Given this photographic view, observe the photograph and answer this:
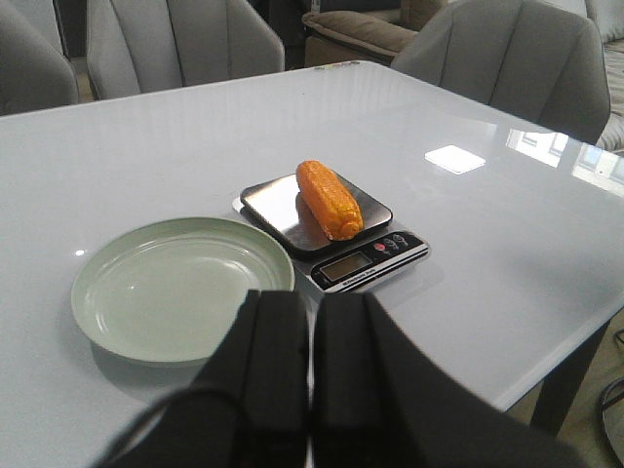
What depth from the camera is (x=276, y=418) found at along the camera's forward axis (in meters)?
0.073

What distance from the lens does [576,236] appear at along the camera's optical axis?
0.602 m

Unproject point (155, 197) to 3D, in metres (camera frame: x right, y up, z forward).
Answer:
(-0.201, 0.019, 0.613)

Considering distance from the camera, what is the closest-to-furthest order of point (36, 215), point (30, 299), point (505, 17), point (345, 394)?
1. point (345, 394)
2. point (30, 299)
3. point (36, 215)
4. point (505, 17)

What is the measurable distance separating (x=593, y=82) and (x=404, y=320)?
851mm

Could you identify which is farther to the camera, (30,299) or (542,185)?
(542,185)

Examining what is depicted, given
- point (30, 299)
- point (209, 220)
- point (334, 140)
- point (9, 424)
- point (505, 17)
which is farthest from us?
point (505, 17)

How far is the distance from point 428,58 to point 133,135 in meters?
0.723

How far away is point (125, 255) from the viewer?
48.4cm

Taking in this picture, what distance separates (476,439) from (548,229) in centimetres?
61.4

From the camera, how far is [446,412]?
0.067 meters

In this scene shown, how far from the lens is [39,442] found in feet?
1.108

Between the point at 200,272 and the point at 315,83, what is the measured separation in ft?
2.144

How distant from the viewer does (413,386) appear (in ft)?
0.242

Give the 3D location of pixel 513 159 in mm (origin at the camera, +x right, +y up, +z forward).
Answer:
(323, 85, 775)

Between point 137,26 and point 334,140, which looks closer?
point 334,140

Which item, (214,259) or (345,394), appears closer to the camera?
(345,394)

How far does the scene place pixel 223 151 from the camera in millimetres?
732

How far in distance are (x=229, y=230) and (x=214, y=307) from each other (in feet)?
0.344

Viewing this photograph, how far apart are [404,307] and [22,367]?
13.22 inches

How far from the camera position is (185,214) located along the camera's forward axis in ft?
1.914

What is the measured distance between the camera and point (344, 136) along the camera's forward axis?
0.812m

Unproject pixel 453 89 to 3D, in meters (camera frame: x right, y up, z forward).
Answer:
(0.352, 0.307, 1.198)
